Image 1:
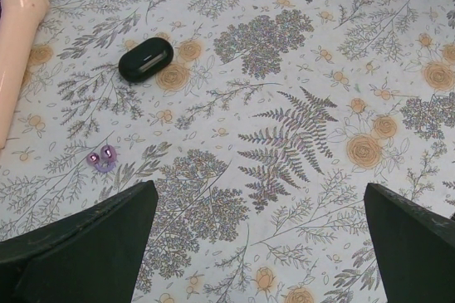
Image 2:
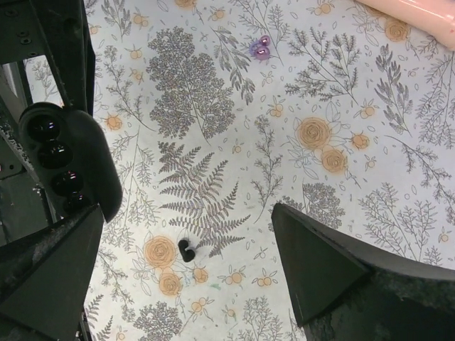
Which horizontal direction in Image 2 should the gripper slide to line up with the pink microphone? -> right
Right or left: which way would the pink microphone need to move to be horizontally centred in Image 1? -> right
